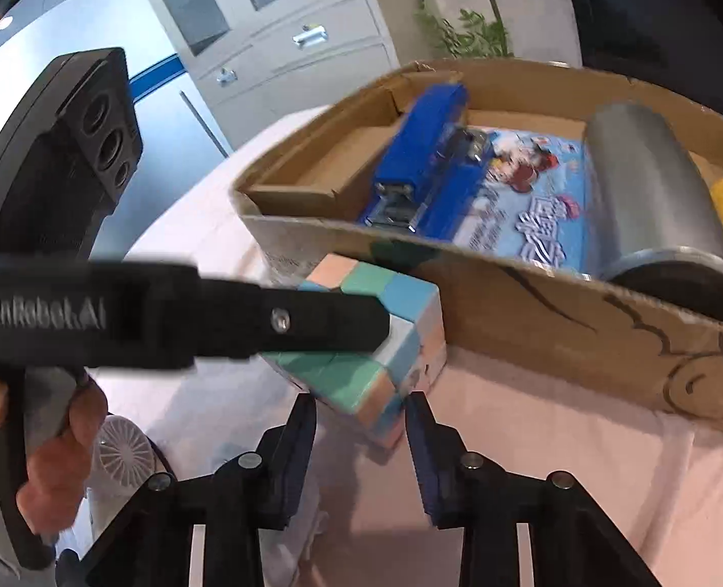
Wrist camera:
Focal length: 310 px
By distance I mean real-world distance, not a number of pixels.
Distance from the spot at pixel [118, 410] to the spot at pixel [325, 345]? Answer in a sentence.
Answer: The spot at pixel [118, 410] lies at a distance from the spot at pixel [325, 345] of about 29.0 cm.
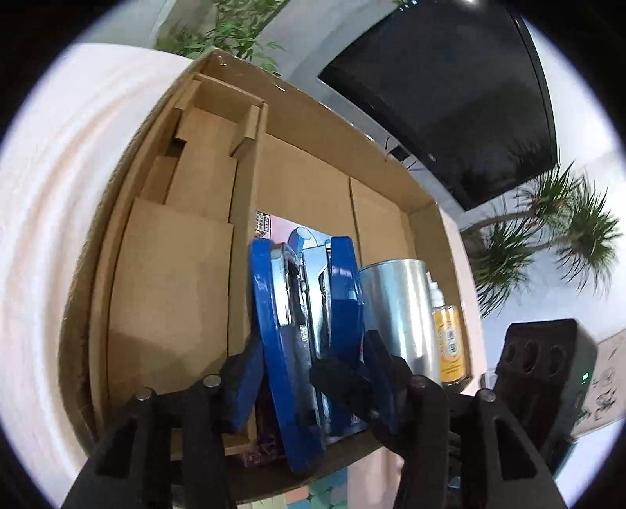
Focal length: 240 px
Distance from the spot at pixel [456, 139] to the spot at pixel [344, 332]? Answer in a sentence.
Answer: The spot at pixel [456, 139] lies at a distance from the spot at pixel [344, 332] of about 90.1 cm.
